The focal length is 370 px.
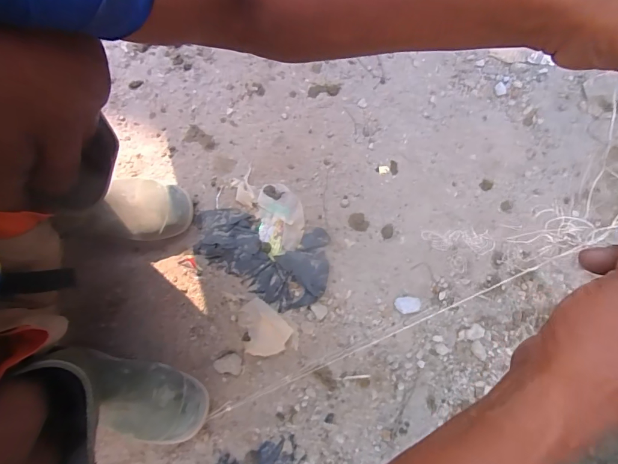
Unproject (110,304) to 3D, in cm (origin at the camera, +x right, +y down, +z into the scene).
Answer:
(-32.1, 11.7, 59.4)

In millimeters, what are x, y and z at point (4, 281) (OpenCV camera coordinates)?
(-310, 51, 373)

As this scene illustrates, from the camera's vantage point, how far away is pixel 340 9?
0.846 ft

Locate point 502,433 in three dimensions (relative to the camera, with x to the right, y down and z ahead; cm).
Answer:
(9.4, 9.8, 17.8)

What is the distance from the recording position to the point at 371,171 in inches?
25.83

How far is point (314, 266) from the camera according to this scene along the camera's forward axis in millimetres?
615

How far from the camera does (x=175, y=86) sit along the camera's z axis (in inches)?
26.71

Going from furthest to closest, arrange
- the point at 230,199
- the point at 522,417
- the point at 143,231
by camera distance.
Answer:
the point at 230,199, the point at 143,231, the point at 522,417

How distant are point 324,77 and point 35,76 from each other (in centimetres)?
54.3

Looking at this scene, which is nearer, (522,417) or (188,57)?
(522,417)

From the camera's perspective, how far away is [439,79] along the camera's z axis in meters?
0.68

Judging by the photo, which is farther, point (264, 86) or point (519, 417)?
point (264, 86)

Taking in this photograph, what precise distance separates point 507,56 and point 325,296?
0.55 metres

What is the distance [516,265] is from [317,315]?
0.35 meters

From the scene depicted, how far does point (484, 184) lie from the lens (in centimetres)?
66.0

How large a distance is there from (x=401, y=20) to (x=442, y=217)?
17.98 inches

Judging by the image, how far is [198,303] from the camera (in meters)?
0.60

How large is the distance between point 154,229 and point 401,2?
1.573 ft

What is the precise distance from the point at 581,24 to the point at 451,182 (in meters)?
0.49

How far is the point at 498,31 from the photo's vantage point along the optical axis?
217 millimetres

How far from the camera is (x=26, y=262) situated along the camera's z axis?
0.39 meters

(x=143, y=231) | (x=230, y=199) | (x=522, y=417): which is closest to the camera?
(x=522, y=417)
